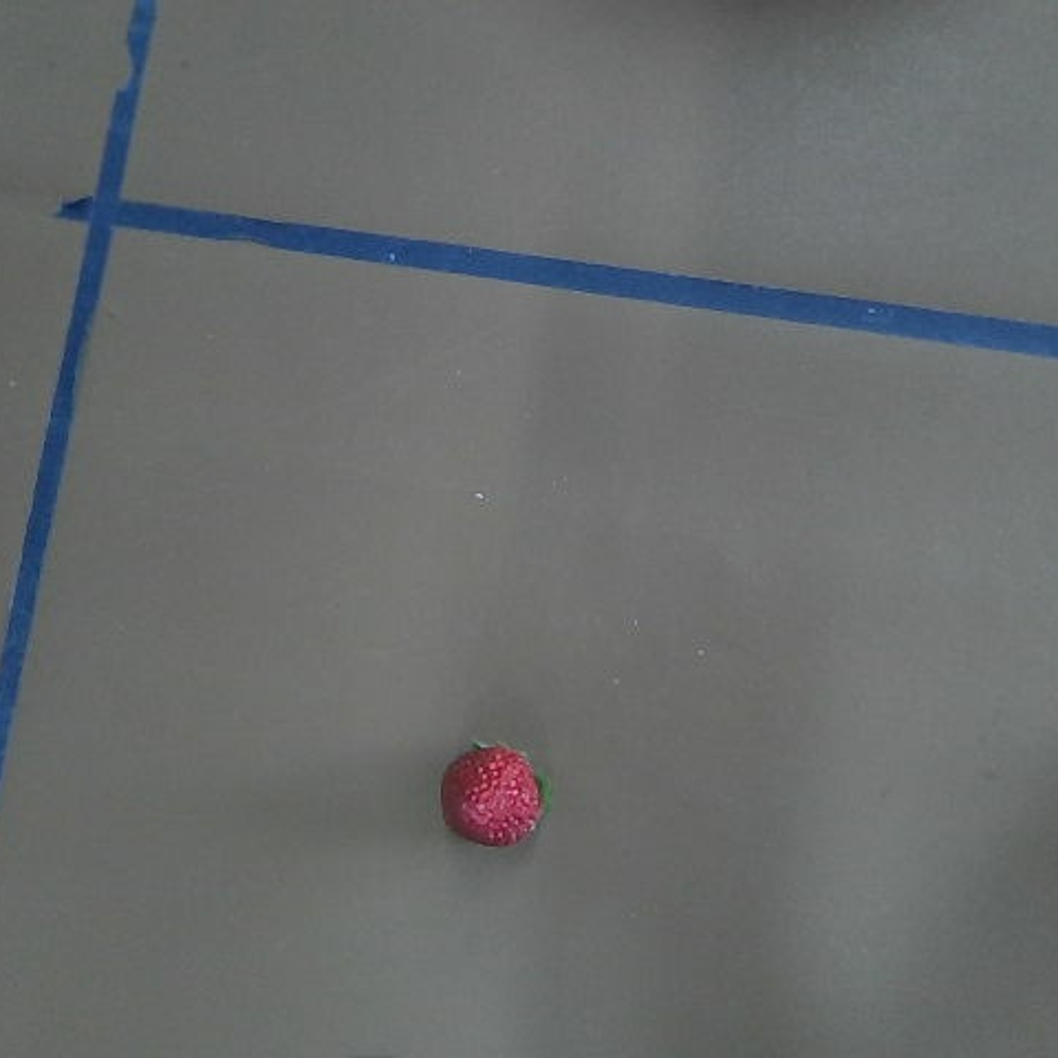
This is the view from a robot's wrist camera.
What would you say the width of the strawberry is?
Somewhere near 33mm.
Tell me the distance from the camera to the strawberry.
Approximately 314mm.
